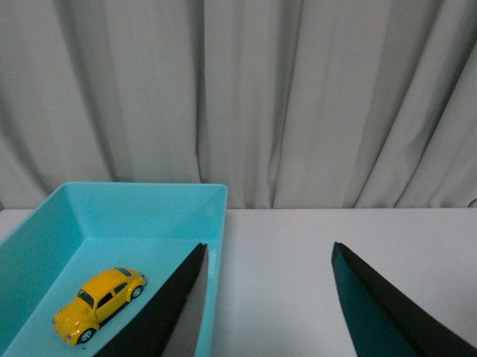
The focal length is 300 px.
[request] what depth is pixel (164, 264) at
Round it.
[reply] About 42 centimeters
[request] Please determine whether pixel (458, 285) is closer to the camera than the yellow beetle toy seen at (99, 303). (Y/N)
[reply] N
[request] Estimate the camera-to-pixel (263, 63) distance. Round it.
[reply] About 39 centimeters
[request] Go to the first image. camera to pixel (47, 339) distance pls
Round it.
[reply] About 33 centimeters
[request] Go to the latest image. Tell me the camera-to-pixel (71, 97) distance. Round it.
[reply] About 41 centimeters
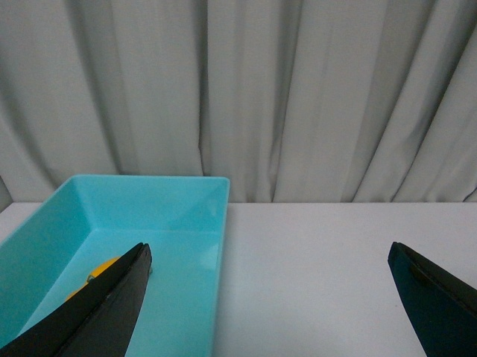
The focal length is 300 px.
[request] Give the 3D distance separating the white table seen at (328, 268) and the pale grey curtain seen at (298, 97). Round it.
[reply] About 25 centimeters
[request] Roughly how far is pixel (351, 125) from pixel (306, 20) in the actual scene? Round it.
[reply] About 17 centimeters
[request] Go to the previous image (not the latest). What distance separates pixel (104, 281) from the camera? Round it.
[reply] About 34 centimeters
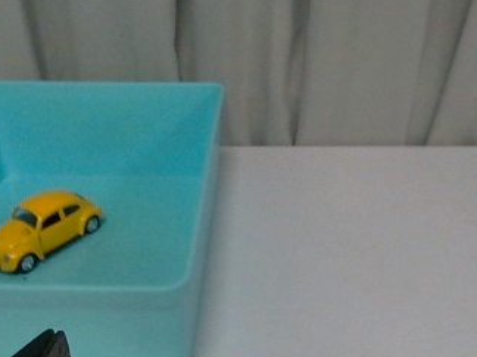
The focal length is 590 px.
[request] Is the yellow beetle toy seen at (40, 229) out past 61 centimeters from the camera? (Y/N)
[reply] N
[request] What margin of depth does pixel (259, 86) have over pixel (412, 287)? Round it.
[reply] About 12 centimeters
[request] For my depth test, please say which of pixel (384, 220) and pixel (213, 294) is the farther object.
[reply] Pixel (384, 220)
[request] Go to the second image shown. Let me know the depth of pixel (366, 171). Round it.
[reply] About 51 centimeters
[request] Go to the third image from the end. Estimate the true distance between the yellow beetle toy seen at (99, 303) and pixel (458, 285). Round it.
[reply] About 46 centimeters
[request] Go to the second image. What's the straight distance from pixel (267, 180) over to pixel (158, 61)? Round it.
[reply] About 25 centimeters
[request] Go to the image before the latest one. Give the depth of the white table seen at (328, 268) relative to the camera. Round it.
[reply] About 42 centimeters
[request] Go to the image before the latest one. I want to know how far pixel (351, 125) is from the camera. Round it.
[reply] About 45 centimeters
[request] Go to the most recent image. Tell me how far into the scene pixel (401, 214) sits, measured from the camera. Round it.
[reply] About 60 centimeters
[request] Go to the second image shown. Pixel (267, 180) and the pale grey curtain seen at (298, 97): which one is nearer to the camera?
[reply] The pale grey curtain seen at (298, 97)
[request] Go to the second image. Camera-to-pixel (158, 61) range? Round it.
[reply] About 39 centimeters
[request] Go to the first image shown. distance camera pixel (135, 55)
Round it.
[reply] About 38 centimeters
